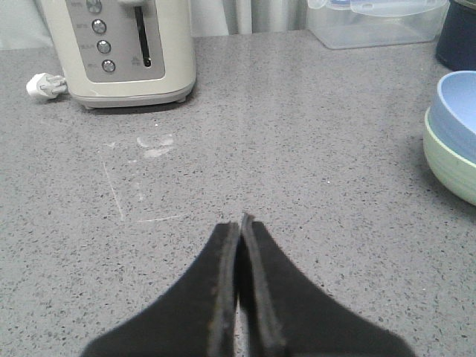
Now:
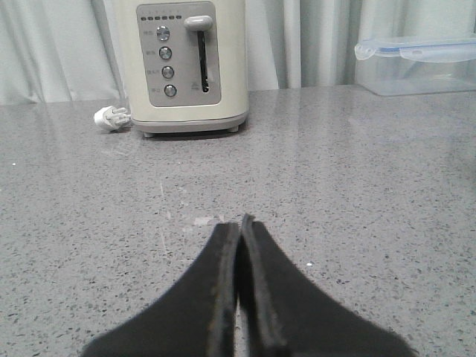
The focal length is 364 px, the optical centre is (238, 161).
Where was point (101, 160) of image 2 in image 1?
[41, 143]
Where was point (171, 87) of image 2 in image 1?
[109, 62]
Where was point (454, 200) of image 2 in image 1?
[380, 192]
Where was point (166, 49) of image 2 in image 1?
[100, 22]
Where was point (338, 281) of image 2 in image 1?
hidden
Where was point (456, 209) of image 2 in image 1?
[381, 202]
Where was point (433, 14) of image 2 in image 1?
out of view
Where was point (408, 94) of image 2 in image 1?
[356, 47]
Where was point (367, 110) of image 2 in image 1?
[314, 70]
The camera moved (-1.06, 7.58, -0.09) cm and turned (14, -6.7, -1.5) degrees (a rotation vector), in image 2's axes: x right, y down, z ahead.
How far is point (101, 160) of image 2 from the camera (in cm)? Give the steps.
Match in image 1: (41, 143)
Lens distortion: small
With the camera's turn undone = (41, 143) rotated by (-14, 6.7, 1.5) degrees = (90, 227)
Disparity in y = 227 − 160 = 67 px
Pixels from centre = 227 − 161 = 66 px
Depth = (focal length × move down − pixels from centre × move ahead) / disparity = (364 × 7.58 − 66 × (-0.09)) / 67 = (2759.12 − (-5.94)) / 67 = 2765.06 / 67 = 41.3 cm
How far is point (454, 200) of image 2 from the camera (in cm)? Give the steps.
Match in image 1: (380, 192)
Lens distortion: small
With the camera's turn undone = (380, 192) rotated by (-14, 6.7, 1.5) degrees = (439, 295)
Disparity in y = 295 − 200 = 95 px
Pixels from centre = 295 − 161 = 134 px
Depth = (focal length × move down − pixels from centre × move ahead) / disparity = (364 × 7.58 − 134 × (-0.09)) / 95 = (2759.12 − (-12.06)) / 95 = 2771.18 / 95 = 29.2 cm
